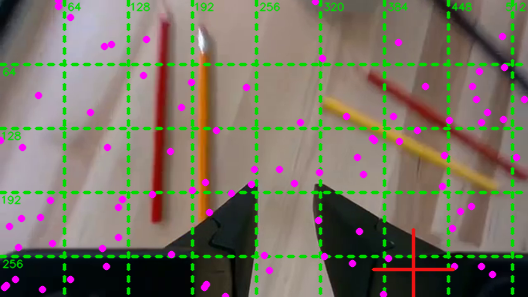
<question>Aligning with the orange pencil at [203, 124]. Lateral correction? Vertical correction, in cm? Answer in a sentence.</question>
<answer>The move is 5.9 centimetres to the left and 0.4 centimetres up.</answer>
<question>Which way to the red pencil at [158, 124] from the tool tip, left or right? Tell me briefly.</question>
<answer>left</answer>
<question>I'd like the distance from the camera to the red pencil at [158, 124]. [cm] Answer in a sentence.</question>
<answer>I'd estimate 20.5 centimetres.</answer>
